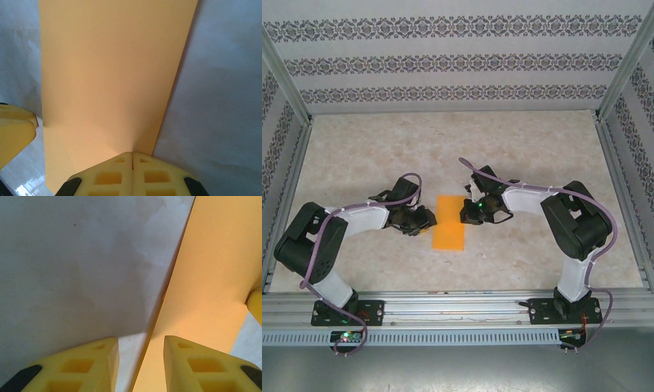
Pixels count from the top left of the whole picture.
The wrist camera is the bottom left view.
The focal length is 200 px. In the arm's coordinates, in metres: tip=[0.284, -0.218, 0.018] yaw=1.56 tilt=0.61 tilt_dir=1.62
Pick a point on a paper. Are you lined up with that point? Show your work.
Paper: at (228, 251)
Going straight down, the gripper lands at: (135, 338)
Offset right in the image ≈ 0.062 m
Offset up in the image ≈ 0.036 m
Image right, in the arm's axes = (cos(yaw), sin(yaw)) = (cos(1.56), sin(1.56)) = (0.011, 1.000)
Image up, in the arm's axes = (-sin(yaw), cos(yaw)) = (-1.000, 0.011)
Move = offset right × image right + offset up × image up = 0.062 × (0.011, 1.000) + 0.036 × (-1.000, 0.011) = (-0.035, 0.062) m
New position = tip + move = (0.284, -0.218) + (-0.035, 0.062) = (0.249, -0.156) m
Length of the move = √((-0.035)² + 0.062²) = 0.071 m
Lined up (within 0.02 m)? 0.071 ≥ 0.02, so no
